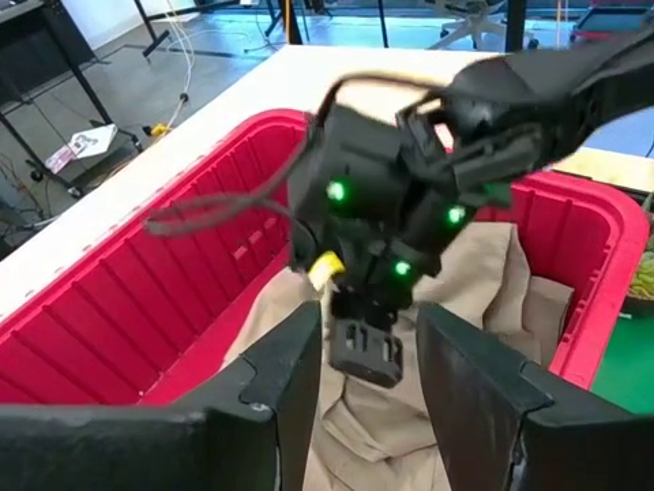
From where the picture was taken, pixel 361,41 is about 286cm away.
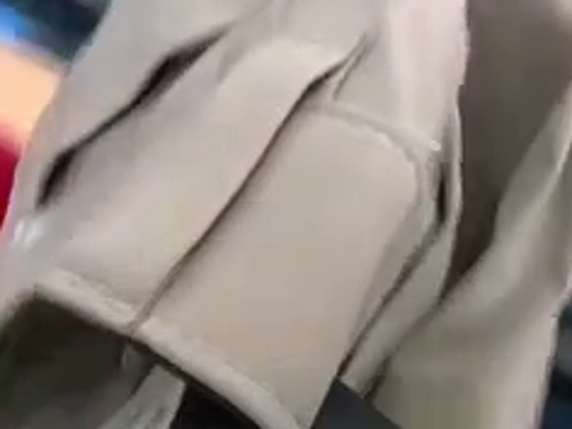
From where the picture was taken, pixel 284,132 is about 10cm away.
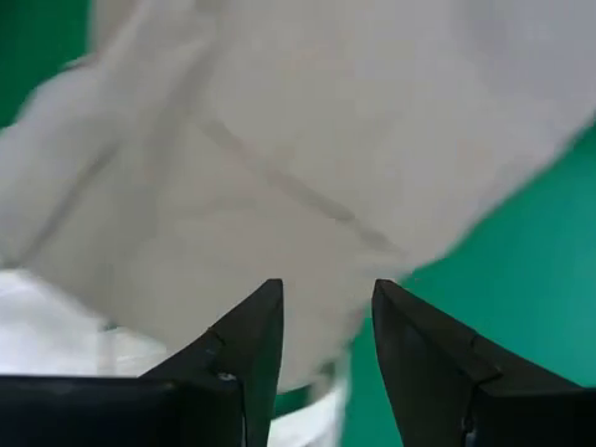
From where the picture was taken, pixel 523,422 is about 5cm away.
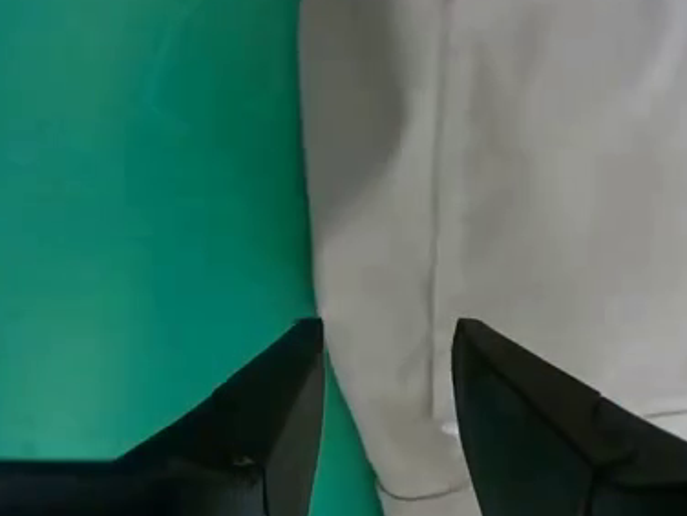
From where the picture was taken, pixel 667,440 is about 7cm away.
